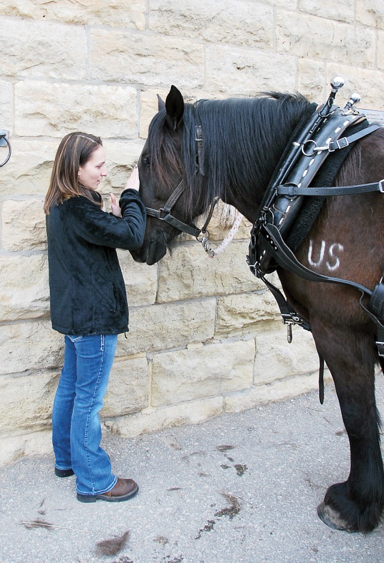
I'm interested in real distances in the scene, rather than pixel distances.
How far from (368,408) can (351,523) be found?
576mm

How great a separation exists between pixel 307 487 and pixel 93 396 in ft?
4.06

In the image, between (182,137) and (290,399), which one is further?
(290,399)

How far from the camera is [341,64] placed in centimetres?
353

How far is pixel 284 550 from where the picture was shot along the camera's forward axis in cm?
212

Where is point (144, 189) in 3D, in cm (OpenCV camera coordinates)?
(-22, -42, 224)

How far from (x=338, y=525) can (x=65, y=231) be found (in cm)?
183

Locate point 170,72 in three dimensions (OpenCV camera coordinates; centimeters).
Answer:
(-13, -125, 291)

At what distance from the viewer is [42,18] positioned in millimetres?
2541

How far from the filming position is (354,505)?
224cm

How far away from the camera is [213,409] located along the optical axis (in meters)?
3.31

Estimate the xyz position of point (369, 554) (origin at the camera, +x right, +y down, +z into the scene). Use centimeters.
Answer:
(77, 119, 212)

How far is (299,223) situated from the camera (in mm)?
1961

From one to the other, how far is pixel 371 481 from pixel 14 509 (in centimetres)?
168

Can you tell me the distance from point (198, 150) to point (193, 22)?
49.9 inches

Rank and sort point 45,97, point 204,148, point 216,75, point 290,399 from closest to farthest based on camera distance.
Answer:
point 204,148 < point 45,97 < point 216,75 < point 290,399

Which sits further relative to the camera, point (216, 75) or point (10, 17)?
point (216, 75)

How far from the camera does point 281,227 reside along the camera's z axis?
6.42 feet

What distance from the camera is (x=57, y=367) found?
2.80m

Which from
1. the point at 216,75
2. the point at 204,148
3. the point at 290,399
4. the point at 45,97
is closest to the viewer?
the point at 204,148

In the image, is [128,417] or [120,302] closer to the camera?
[120,302]

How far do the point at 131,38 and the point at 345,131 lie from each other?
145 centimetres

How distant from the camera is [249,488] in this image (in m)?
2.56
